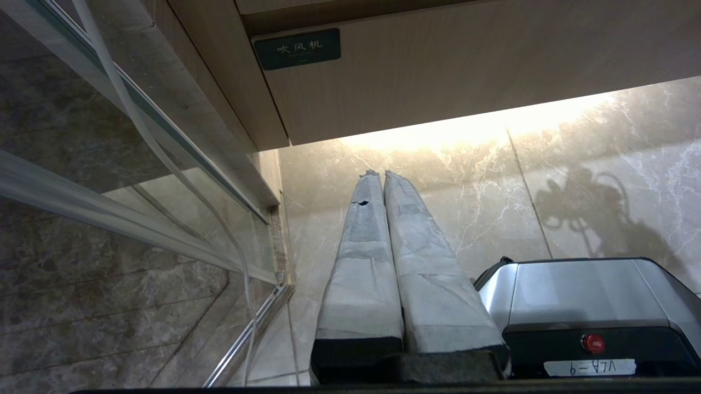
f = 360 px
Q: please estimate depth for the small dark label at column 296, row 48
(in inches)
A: 14.8in.
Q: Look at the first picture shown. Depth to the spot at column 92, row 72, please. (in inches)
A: 8.5in.
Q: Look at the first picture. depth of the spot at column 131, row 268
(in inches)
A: 24.9in.
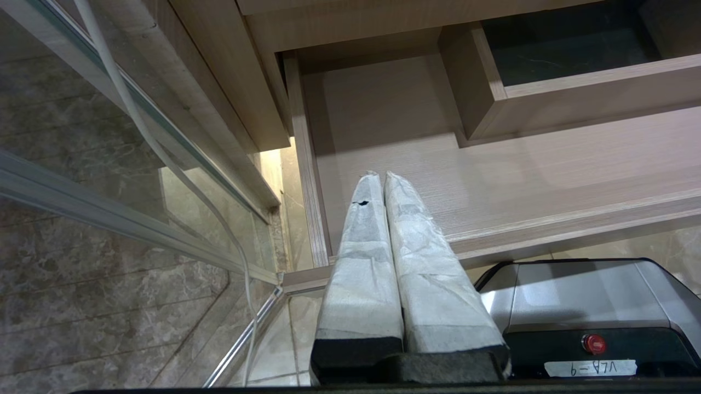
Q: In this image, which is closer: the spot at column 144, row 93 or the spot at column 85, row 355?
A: The spot at column 144, row 93.
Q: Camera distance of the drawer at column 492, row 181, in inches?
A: 20.5in.
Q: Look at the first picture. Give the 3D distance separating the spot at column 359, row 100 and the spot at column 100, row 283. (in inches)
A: 21.8in.
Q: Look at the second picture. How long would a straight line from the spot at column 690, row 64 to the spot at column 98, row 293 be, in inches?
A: 38.1in.
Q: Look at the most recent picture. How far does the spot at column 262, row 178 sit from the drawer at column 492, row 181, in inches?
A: 14.0in.
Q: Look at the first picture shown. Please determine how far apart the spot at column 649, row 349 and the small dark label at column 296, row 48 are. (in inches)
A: 23.3in.
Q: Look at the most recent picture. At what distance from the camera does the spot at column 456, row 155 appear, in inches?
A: 20.9in.
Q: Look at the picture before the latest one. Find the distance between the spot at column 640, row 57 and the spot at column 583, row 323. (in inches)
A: 17.0in.
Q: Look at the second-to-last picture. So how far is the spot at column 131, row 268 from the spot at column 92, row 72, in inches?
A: 20.4in.
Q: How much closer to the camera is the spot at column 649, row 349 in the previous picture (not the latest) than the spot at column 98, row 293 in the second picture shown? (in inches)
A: 5.7in.
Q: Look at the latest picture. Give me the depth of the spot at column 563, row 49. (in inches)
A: 23.2in.
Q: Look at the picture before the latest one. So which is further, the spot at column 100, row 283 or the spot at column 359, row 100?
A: The spot at column 100, row 283.
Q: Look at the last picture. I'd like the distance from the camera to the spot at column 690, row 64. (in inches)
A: 18.1in.
